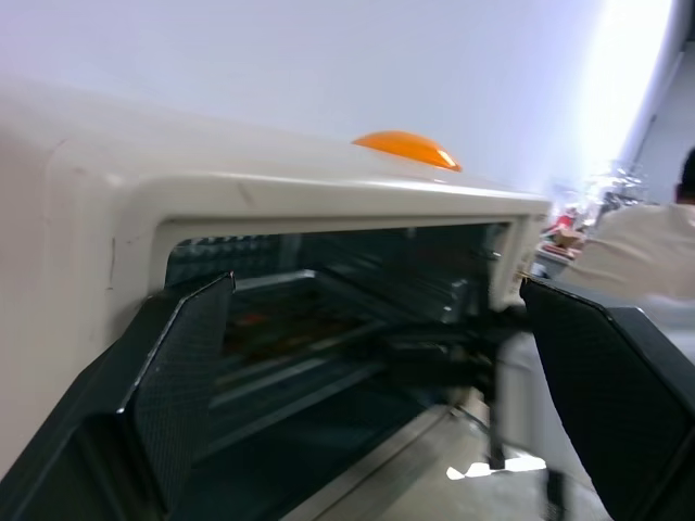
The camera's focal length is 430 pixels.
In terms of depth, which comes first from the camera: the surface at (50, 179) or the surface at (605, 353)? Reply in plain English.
Comparing the surface at (50, 179) with the surface at (605, 353), the nearer to the camera is the surface at (605, 353).
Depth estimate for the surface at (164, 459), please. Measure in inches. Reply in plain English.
The surface at (164, 459) sits 2.6 in from the camera.
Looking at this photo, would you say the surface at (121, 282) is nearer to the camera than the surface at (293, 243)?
yep
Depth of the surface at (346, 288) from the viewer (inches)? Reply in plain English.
The distance from the camera to the surface at (346, 288) comes out to 17.4 in.
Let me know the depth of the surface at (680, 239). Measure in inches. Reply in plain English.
Along the camera's viewing axis, the surface at (680, 239) is 37.0 in out.
